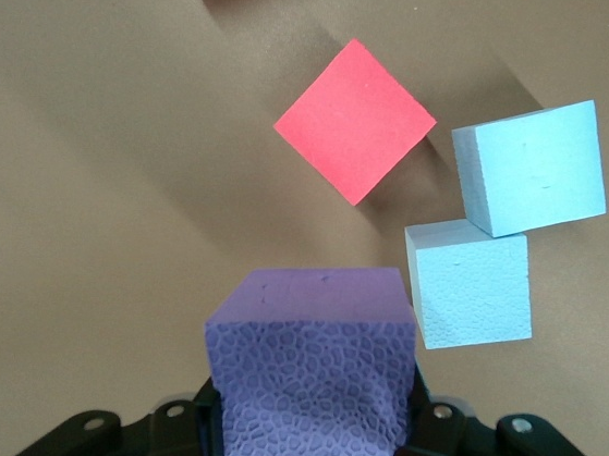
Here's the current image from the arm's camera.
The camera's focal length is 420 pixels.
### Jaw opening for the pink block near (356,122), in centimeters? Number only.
6.0

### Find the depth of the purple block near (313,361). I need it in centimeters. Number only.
12.3

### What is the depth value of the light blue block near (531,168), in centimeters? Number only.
21.8

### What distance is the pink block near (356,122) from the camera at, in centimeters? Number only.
21.8

